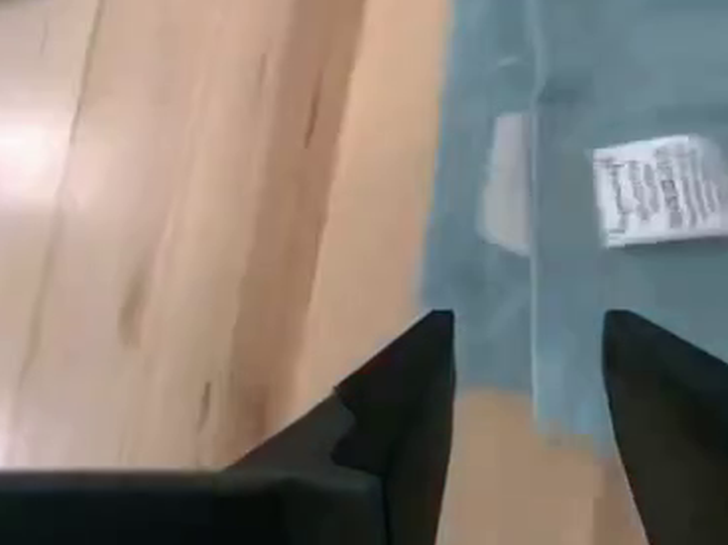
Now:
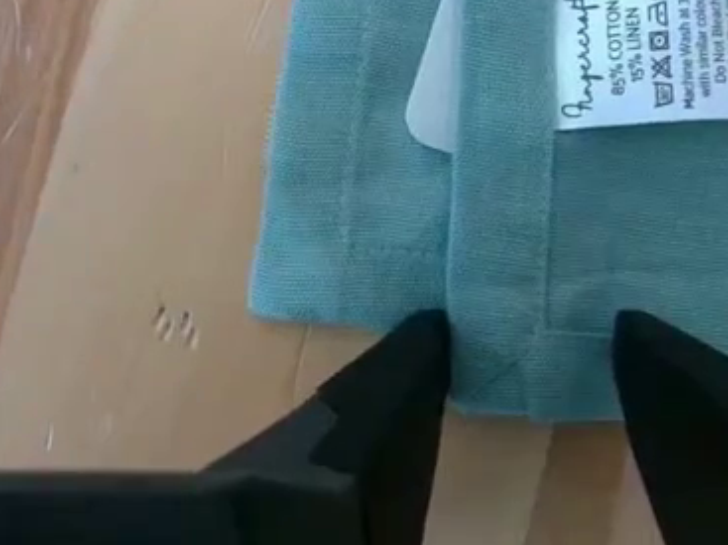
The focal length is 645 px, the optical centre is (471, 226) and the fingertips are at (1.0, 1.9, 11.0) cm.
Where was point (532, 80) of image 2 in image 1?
[583, 212]
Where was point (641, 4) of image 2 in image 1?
[653, 163]
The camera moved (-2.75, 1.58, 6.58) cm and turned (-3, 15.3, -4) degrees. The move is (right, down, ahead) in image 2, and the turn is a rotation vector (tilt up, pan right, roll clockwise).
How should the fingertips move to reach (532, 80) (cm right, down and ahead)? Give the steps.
In image 1: (583, 212)
Lens distortion: small
Corrected for the turn = (583, 212) rotated by (3, -15.3, 4) degrees = (412, 180)
Parallax in x = 412 − 532 = -120 px
Pixels from centre = 412 − 471 = -59 px
Depth = (focal length × move right − pixels from centre × move ahead) / parallax = (645 × (-2.75) − (-59) × 6.58) / (-120) = (-1773.75 − (-388.22)) / (-120) = -1385.53 / (-120) = 11.5 cm
Right of the camera = (x − centre x) × depth / focal length = (532 − 471) × 11.5 / 645 = 1.1 cm
Down from the camera = (y − centre y) × depth / focal length = (80 − 226) × 11.5 / 645 = -2.6 cm
From the fingertips = (right, down, depth) − fingertips = (1.1, -2.6, 11.5) − (1.0, 1.9, 11.0) = (0.1, -4.5, 0.5) cm
Would the fingertips close on that exact spot? no
